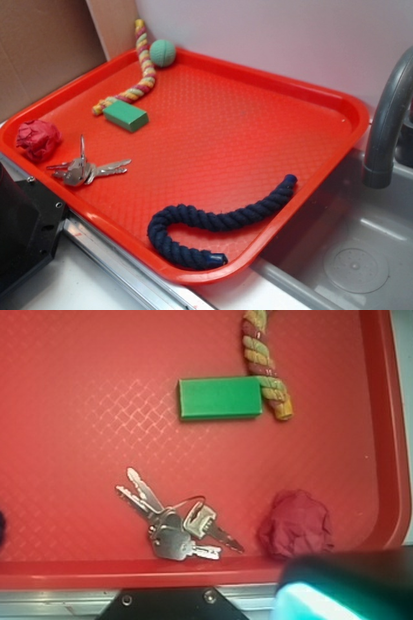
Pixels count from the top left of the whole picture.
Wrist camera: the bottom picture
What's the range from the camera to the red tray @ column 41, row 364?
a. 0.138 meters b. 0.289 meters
b
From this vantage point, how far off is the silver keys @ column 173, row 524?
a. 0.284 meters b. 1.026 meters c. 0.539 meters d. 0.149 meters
a
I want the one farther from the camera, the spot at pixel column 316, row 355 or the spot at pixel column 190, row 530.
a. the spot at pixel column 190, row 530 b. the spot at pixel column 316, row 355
b
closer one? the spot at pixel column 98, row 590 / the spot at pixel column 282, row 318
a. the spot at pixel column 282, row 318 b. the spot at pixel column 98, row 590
b
